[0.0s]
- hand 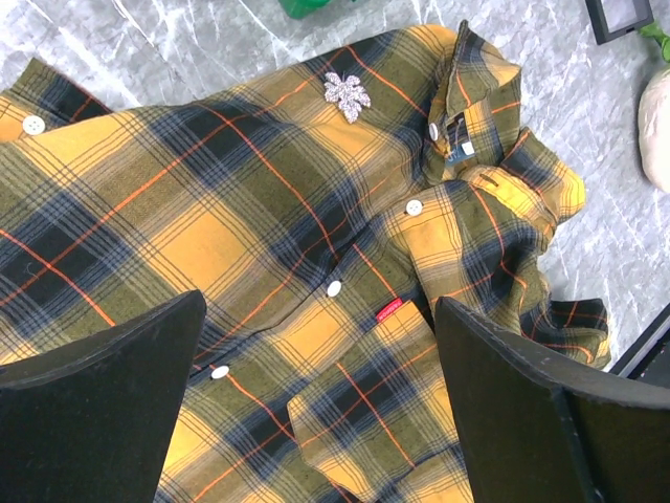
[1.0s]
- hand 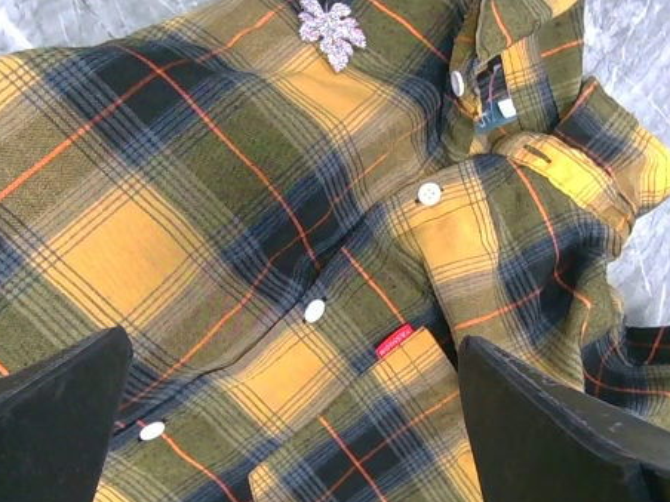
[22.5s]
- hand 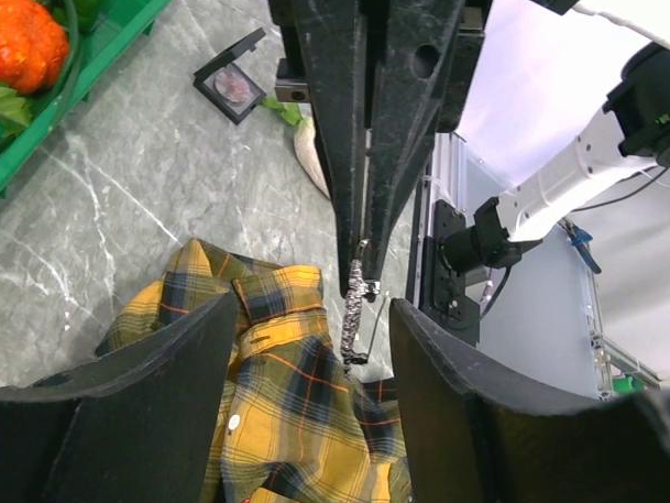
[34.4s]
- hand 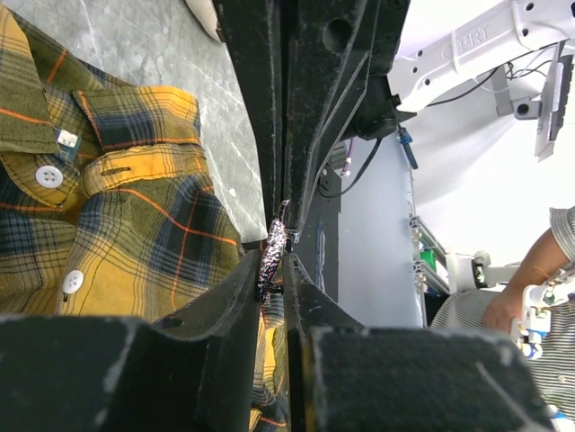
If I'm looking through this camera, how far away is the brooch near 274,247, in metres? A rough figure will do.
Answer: It's about 0.13 m away.
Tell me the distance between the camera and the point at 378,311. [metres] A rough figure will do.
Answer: I'd estimate 0.62 m.
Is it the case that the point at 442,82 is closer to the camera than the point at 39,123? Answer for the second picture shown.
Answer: no
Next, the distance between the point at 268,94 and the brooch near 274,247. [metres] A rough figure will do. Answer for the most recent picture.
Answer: The distance is about 0.05 m.
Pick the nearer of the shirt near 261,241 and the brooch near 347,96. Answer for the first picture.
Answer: The closer one is the shirt.
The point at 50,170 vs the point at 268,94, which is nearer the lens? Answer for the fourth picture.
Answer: Closer: the point at 268,94
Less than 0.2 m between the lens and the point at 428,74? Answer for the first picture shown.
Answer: no
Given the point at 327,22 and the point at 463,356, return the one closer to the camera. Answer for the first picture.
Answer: The point at 463,356 is closer.
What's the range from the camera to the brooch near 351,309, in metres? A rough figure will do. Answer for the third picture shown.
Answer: 0.14 m from the camera.
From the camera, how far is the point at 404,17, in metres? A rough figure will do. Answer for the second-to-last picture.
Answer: It's 0.11 m away.
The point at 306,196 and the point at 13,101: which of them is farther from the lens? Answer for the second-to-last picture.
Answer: Farther: the point at 306,196
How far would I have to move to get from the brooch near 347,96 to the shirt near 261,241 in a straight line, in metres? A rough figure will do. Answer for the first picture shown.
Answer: That's roughly 0.14 m.
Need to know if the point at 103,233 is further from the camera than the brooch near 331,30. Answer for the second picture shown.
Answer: no
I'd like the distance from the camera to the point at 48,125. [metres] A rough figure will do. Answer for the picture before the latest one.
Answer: I'd estimate 0.32 m.
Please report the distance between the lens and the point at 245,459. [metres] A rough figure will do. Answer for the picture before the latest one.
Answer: The camera is 0.35 m from the point at 245,459.
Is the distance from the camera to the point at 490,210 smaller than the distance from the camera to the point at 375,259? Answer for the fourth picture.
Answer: no
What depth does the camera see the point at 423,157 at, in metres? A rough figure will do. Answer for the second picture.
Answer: Estimated at 0.33 m.
